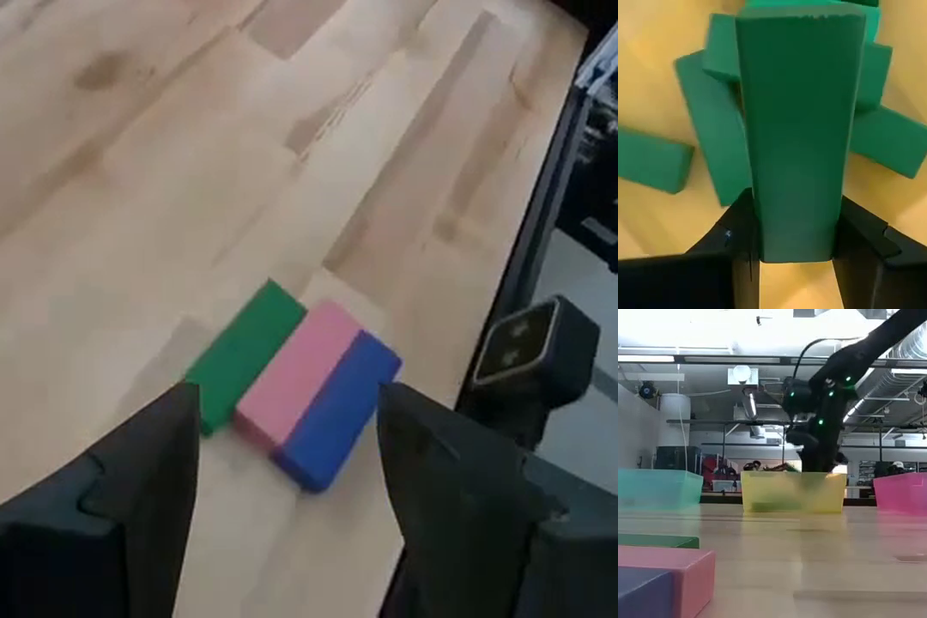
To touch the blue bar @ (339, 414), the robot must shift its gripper 3.1 cm right, 6.9 cm down and 11.8 cm forward.
